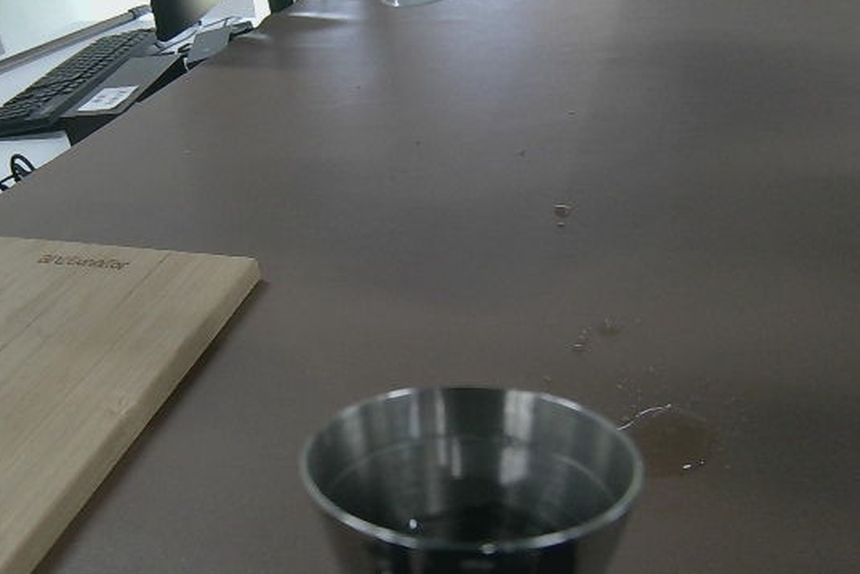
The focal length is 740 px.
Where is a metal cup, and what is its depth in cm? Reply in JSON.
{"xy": [474, 504], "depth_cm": 12.6}
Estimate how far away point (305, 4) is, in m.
1.126
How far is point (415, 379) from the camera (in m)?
0.401
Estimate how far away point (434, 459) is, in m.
0.128
